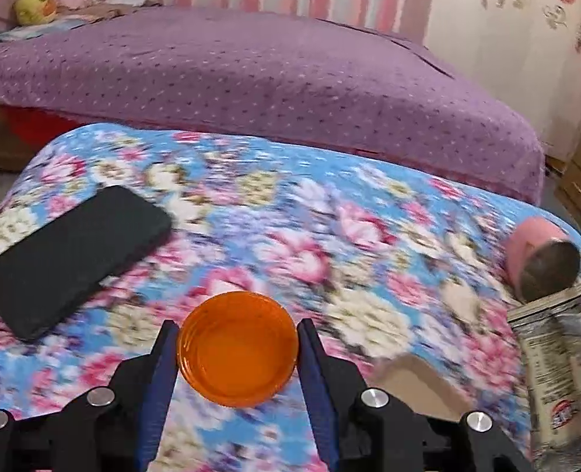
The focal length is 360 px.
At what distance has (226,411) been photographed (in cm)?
18.4

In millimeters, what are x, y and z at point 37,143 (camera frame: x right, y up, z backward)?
(-793, 305, -914)

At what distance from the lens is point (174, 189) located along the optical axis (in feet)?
1.034

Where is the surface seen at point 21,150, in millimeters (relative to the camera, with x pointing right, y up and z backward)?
(-876, 295, -926)

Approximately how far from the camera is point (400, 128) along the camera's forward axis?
90.5 centimetres

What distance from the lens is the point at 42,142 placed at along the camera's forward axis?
2.996 feet

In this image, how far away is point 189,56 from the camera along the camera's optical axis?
2.795 ft

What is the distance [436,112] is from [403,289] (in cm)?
76.8

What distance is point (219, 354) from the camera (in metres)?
0.110

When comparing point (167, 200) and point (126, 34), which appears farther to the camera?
point (126, 34)

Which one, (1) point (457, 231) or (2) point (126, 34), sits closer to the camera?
(1) point (457, 231)

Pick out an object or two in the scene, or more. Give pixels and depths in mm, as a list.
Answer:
- black phone (76, 259): 221 mm
- purple bed (237, 75): 841 mm
- orange plastic lid (238, 350): 111 mm
- flowered cloth (266, 233): 297 mm

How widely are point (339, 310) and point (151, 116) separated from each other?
84.1 centimetres

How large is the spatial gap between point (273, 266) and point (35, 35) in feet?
4.938

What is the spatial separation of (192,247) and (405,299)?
17.3 cm

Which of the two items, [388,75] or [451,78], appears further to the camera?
[451,78]

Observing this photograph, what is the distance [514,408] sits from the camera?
20.7 cm

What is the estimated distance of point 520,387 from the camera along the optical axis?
222mm
